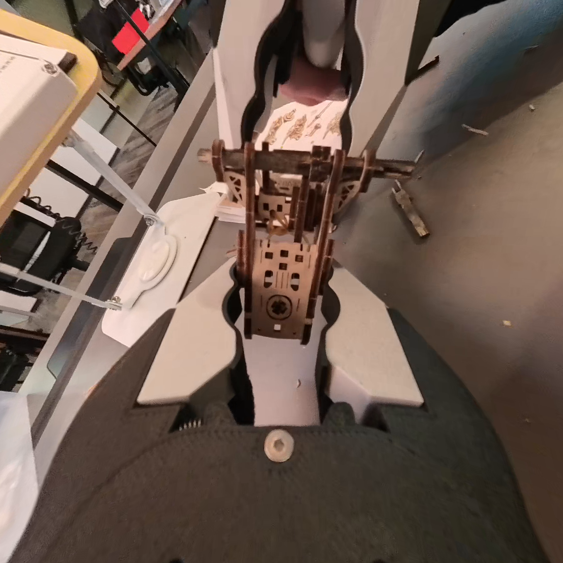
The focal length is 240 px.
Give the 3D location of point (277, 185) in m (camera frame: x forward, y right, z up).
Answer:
(0.110, -0.002, 0.044)

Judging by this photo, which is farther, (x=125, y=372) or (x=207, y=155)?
(x=207, y=155)

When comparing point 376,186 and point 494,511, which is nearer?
point 494,511

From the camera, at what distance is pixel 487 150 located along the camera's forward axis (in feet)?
0.52

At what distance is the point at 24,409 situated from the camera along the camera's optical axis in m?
0.37

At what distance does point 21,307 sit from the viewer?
2.88 m

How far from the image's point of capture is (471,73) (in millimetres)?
189

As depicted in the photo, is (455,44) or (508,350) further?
(455,44)

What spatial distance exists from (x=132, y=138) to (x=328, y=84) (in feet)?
16.83

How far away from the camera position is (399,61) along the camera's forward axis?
10.0cm

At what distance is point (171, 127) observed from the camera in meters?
0.58

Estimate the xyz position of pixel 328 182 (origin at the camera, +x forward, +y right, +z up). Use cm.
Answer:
(10.0, 2.0, 4.2)

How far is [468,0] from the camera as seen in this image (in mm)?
157

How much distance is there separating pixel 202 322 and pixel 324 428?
2.11 inches

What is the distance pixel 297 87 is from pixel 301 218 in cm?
11.4

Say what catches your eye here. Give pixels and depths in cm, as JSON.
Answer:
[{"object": "loose dark wooden strip", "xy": [409, 213], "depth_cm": 16.5}, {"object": "grey table", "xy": [475, 304], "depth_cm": 12.9}]

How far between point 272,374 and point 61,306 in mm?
3325

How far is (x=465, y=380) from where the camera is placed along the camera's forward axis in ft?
0.39
